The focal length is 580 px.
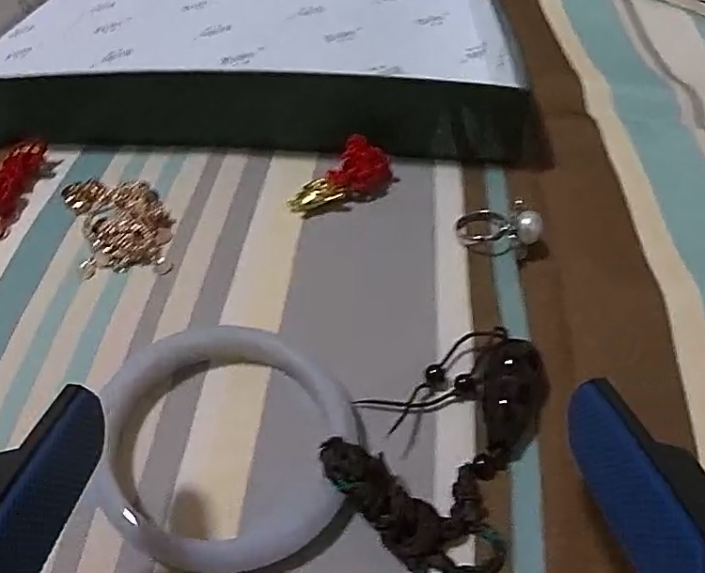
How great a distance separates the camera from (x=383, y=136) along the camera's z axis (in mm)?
217

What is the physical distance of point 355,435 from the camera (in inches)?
5.63

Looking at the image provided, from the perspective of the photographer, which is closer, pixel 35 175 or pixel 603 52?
pixel 35 175

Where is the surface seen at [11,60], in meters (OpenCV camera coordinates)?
(-0.209, -0.134, 0.288)

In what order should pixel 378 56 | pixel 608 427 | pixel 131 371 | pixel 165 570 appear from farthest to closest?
1. pixel 378 56
2. pixel 131 371
3. pixel 165 570
4. pixel 608 427

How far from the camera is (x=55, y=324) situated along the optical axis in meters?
0.167

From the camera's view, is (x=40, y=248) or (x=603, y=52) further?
(x=603, y=52)

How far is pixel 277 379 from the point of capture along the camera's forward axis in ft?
0.521

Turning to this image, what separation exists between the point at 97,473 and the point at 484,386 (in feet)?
0.335

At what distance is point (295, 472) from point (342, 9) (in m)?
0.283

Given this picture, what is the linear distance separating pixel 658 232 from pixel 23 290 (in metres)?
0.232

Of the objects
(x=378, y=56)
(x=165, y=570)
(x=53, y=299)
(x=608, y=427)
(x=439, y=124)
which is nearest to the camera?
(x=608, y=427)

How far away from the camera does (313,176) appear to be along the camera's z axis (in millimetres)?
216

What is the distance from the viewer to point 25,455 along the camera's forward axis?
8.1 centimetres

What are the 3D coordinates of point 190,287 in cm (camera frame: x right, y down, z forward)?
(-5.2, 0.1, 17.9)

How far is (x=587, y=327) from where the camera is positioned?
6.68 inches

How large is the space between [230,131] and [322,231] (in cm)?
6.1

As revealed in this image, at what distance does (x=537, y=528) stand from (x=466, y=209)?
0.117 meters

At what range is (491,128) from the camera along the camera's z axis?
0.210m

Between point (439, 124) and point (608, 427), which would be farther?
point (439, 124)

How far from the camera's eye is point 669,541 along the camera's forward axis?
0.238 feet

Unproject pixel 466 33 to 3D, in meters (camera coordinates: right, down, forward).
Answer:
(0.067, -0.145, 0.305)

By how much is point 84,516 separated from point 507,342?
12.1 centimetres
